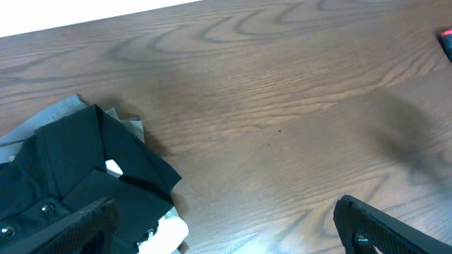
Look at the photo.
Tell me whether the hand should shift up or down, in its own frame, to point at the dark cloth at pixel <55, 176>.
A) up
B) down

B

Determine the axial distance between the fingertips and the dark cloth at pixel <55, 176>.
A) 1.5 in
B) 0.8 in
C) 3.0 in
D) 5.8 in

D

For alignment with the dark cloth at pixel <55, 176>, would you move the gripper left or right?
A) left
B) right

A

